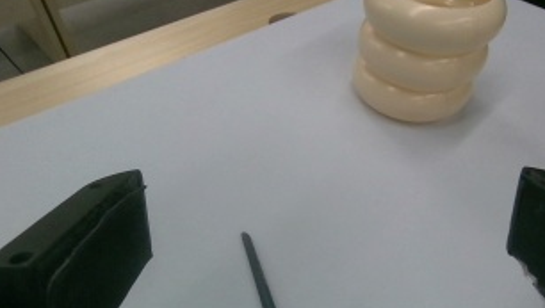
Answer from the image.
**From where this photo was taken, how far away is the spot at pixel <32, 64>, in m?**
Around 1.446 metres.

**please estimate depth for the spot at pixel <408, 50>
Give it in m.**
Around 0.276 metres.

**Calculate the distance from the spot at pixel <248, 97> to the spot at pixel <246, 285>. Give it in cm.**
Around 17.3 centimetres.

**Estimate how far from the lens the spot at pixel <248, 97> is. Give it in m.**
Around 0.343 metres.

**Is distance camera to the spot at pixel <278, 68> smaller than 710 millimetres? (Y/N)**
Y.

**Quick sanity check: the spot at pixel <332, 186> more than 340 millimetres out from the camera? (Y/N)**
N.

